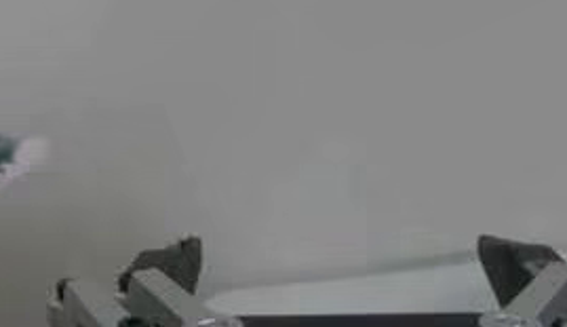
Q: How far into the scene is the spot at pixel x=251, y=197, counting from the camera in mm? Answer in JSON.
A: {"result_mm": 742}
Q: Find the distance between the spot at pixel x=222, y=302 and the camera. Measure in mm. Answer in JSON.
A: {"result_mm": 756}
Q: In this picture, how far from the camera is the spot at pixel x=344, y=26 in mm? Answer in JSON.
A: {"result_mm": 669}
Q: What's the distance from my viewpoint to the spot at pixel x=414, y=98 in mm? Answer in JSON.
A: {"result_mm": 684}
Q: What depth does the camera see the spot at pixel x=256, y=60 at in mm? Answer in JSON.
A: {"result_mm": 691}
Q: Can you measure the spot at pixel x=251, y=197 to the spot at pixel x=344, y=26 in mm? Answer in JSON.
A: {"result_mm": 206}
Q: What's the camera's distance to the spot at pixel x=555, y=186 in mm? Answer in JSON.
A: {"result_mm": 696}
